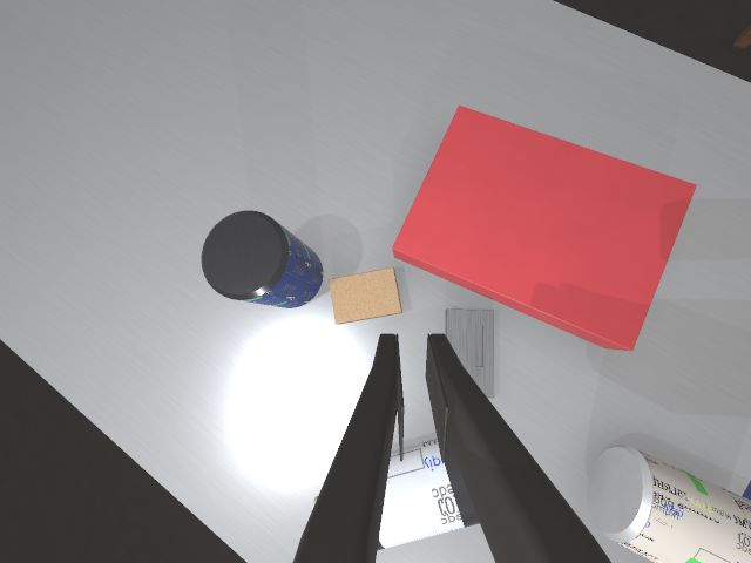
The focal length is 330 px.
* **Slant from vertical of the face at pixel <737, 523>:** 57 deg
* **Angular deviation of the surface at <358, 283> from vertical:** 90 deg
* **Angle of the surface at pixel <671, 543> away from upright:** 71 deg
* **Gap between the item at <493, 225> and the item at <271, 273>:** 8cm
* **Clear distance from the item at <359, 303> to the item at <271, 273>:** 1cm
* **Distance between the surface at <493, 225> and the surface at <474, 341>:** 11cm
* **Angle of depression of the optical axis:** 79 deg
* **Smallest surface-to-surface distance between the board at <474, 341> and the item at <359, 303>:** 4cm
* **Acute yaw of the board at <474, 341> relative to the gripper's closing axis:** 88 deg
